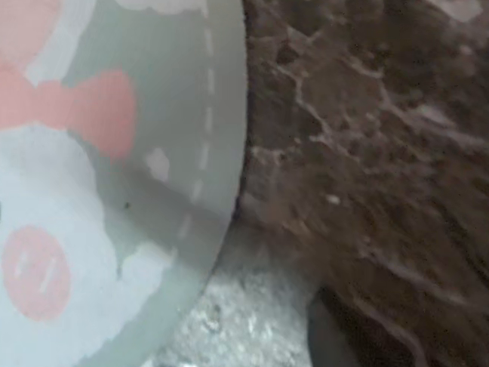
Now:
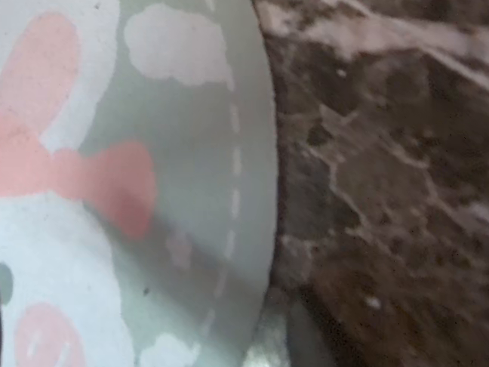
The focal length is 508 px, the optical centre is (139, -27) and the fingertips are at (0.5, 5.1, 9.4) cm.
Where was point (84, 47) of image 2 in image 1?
out of view
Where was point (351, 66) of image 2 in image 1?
out of view
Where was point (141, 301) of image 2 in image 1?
[122, 214]
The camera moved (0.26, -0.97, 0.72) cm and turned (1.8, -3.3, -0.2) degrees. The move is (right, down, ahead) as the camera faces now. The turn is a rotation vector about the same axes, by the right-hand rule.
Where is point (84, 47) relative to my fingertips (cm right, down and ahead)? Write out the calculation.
Same point in image 1: out of view, so can't triangulate
Depth by eye: about 12.4 cm
Right of the camera = (x - centre x) * depth / focal length = (84 - 139) * 12.4 / 508 = -1.3 cm
Down from the camera = (y - centre y) * depth / focal length = (47 - (-27)) * 12.4 / 508 = 1.8 cm
From the fingertips = (right, down, depth) - fingertips = (-1.3, 1.8, 12.4) - (0.5, 5.1, 9.4) = (-1.8, -3.3, 3.0) cm
If I closed now, would that point be between the fingertips? no
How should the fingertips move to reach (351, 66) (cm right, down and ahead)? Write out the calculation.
Same point in image 1: out of view, so can't triangulate
Depth by eye: about 9.7 cm
Right of the camera: about 4.0 cm
Down from the camera: about 1.6 cm
From the fingertips = (right, down, depth) - fingertips = (4.0, 1.6, 9.7) - (0.5, 5.1, 9.4) = (3.5, -3.5, 0.3) cm
If I closed now, would that point be between the fingertips? no
